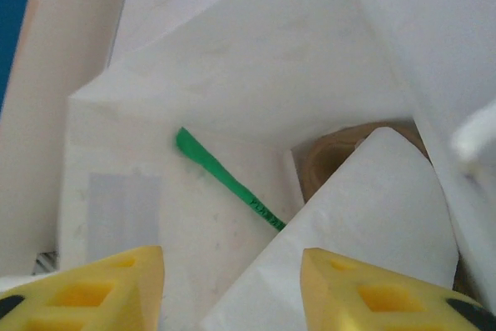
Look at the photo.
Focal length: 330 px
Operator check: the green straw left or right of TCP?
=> left
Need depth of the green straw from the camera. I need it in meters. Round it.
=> 0.20
